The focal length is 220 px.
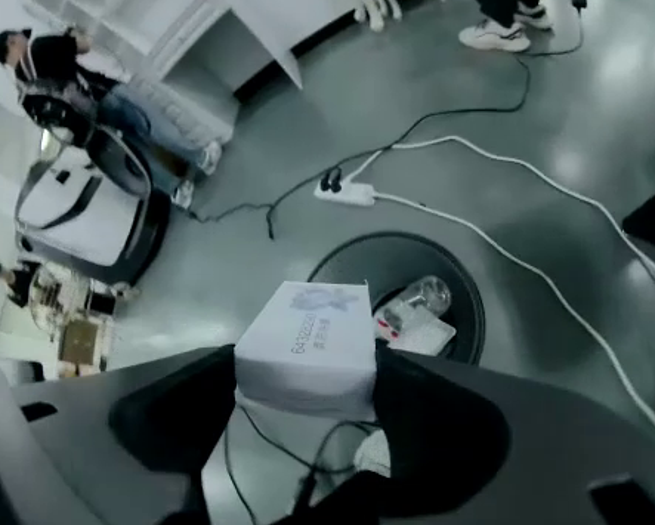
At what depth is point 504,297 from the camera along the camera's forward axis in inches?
15.41

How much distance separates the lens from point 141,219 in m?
1.21

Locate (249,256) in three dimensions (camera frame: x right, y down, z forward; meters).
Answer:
(-0.288, -0.019, 0.789)

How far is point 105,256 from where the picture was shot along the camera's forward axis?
1.07m

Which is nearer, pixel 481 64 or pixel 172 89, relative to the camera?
pixel 481 64

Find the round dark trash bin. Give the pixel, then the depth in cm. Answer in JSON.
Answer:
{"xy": [343, 259], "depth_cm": 32.4}

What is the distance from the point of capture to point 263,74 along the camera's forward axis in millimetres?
1309

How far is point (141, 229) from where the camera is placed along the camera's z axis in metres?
1.18

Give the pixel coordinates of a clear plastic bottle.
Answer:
[426, 296]

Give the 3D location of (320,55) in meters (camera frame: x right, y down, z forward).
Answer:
(-0.017, -1.340, 1.104)

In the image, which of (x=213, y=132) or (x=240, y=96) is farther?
(x=240, y=96)

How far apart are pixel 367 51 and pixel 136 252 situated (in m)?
1.86

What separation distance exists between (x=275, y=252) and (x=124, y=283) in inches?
58.44

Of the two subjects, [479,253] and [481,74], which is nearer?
[479,253]

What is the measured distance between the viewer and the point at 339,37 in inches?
42.44

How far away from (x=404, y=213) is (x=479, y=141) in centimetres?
29.5

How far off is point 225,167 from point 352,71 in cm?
87.7

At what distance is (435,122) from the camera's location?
22.60 inches

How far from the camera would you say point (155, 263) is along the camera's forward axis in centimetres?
126.5

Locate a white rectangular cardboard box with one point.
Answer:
[309, 340]
